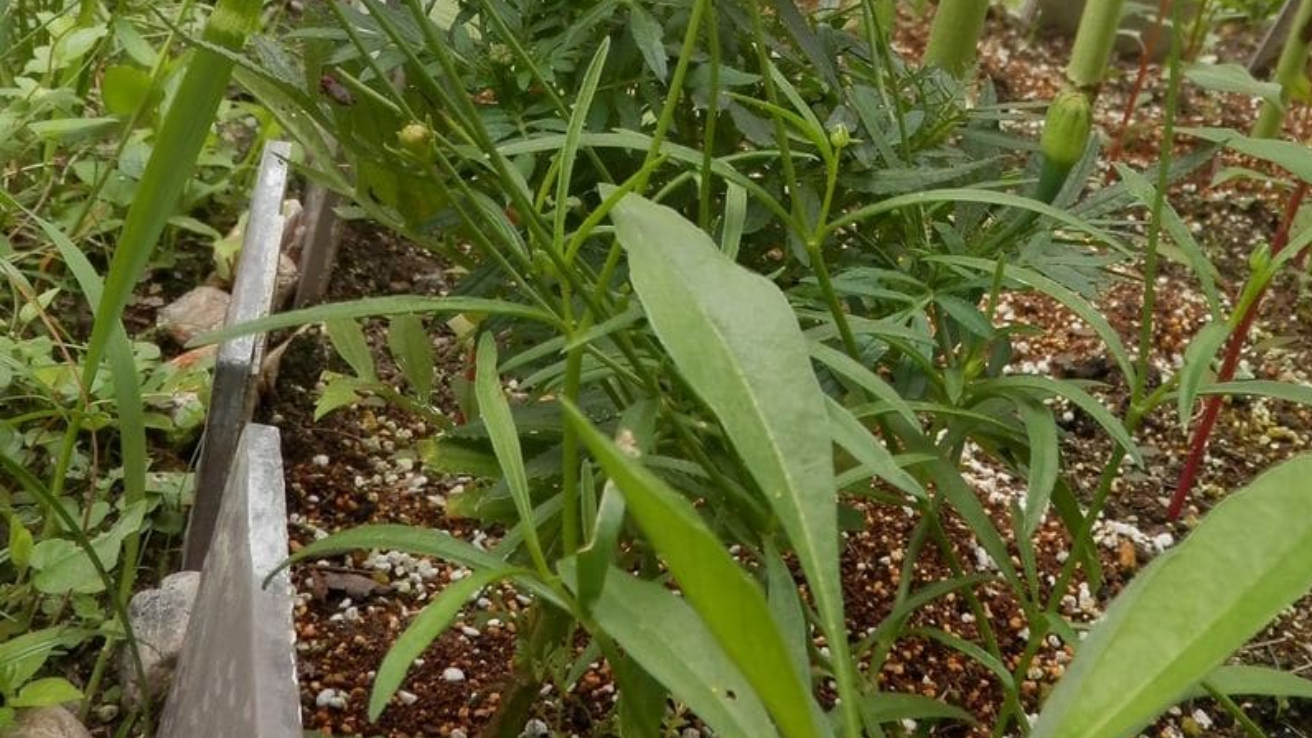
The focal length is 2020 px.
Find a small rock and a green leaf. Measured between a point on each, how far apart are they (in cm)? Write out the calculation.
Small rock: at (157, 635), depth ≈ 50.6 cm
Green leaf: at (196, 89), depth ≈ 45.5 cm
Gap in the image plane ≈ 13.9 cm
Depth gap = 50.6 - 45.5 = 5.1 cm
Distance = √(gap in the image plane² + depth gap²) = √(13.9² + 5.1²) = 14.8 cm
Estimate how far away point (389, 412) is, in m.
0.61
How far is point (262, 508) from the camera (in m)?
0.43
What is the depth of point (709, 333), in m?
0.36
